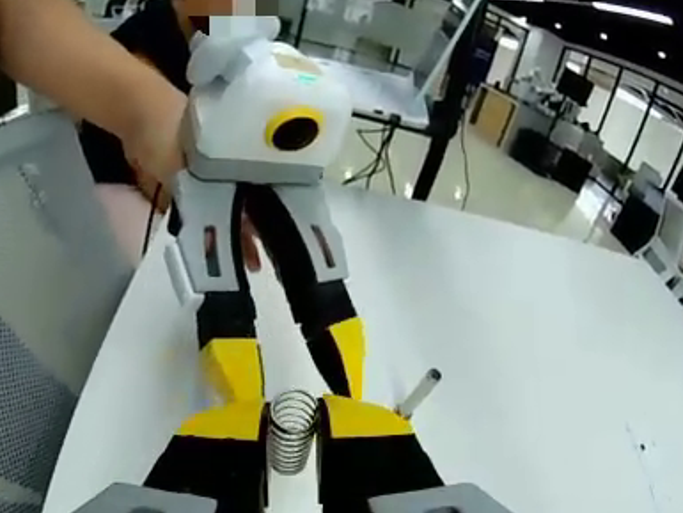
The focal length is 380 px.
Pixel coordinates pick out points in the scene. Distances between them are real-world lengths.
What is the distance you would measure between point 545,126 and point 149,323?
17.524 feet

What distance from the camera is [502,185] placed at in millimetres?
3674

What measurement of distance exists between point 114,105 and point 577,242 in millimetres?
904

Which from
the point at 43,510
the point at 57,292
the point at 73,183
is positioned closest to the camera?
the point at 43,510

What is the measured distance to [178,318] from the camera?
0.990ft

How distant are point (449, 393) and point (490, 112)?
17.402 feet

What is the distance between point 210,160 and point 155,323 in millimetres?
189

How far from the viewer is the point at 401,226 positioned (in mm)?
553

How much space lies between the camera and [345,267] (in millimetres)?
200

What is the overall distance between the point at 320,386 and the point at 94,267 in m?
0.219

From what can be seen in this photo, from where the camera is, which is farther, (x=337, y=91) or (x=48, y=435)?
(x=48, y=435)

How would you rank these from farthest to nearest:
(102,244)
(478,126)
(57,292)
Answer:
(478,126), (102,244), (57,292)

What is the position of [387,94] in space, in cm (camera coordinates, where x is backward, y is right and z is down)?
(-55.0, 7.9, -24.9)

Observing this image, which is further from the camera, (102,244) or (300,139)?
(102,244)

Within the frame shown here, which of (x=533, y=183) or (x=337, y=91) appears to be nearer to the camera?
(x=337, y=91)

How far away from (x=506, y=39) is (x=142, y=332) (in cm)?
672.2

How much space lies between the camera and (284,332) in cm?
32.9

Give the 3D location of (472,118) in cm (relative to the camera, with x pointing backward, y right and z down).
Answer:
(-510.5, 200.5, -199.4)

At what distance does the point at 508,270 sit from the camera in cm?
54.4

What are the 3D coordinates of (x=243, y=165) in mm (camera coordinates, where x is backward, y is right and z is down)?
(-171, -46, -43)

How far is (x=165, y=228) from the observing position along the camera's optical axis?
393 mm

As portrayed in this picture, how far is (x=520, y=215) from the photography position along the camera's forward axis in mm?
3131

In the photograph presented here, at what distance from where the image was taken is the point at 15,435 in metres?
0.156
